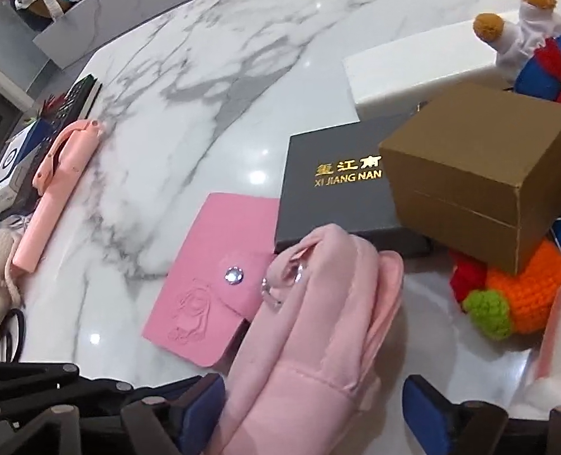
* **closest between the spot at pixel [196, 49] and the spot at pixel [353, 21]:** The spot at pixel [353, 21].
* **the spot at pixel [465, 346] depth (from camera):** 16.9 centimetres.
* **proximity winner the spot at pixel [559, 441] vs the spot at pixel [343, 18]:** The spot at pixel [559, 441].
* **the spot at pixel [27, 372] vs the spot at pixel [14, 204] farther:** The spot at pixel [14, 204].
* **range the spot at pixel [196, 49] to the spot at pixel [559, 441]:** 47.7 centimetres.
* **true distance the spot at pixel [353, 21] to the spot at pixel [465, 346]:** 29.1 centimetres.
